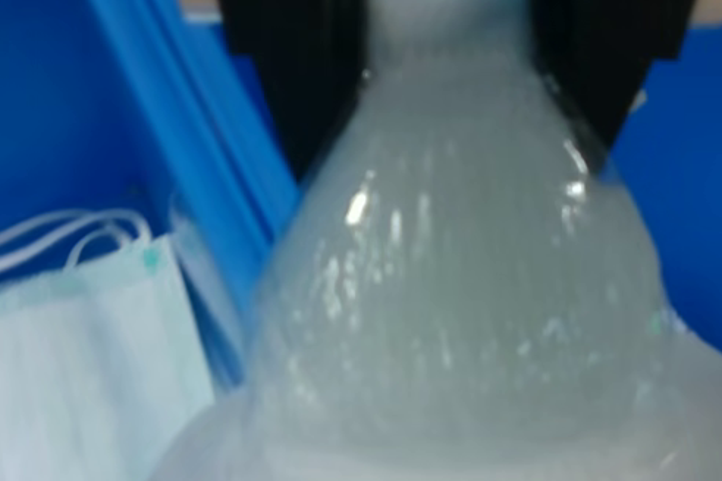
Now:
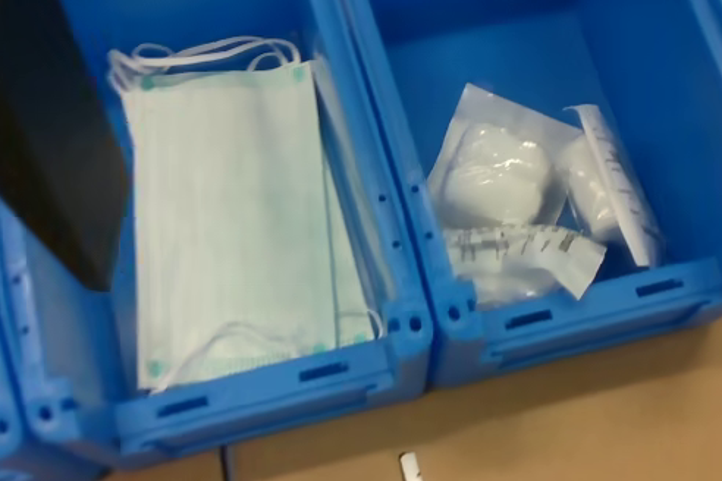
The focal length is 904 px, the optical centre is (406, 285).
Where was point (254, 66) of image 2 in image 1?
[77, 257]
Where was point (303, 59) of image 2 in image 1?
[155, 233]
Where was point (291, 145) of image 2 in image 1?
[160, 379]
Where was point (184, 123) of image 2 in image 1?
out of view
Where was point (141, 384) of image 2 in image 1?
out of view
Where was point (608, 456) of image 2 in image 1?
out of view
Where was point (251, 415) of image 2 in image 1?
out of view
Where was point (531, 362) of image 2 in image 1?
out of view
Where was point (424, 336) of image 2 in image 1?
out of view
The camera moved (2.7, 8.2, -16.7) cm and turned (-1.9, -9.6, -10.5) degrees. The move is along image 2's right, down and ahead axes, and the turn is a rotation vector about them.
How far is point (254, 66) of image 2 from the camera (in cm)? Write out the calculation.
In image 1: (77, 257)
Lens distortion: small
With the camera's turn undone = (77, 257) rotated by (1.9, 9.6, 10.5) degrees = (251, 185)
Parallax in y = 185 - 66 = 119 px
Pixels from centre = 185 - 285 = -100 px
Depth = (focal length * move down - pixels from centre * move ahead) / parallax = (904 * 8.2 - (-100) * (-16.7)) / 119 = (7412.8 - 1670) / 119 = 5742.8 / 119 = 48.3 cm
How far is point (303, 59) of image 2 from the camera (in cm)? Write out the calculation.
In image 1: (155, 233)
Lens distortion: small
With the camera's turn undone = (155, 233) rotated by (1.9, 9.6, 10.5) degrees = (327, 175)
Parallax in y = 175 - 59 = 116 px
Pixels from centre = 175 - 285 = -110 px
Depth = (focal length * move down - pixels from centre * move ahead) / parallax = (904 * 8.2 - (-110) * (-16.7)) / 116 = (7412.8 - 1837) / 116 = 5575.8 / 116 = 48.1 cm
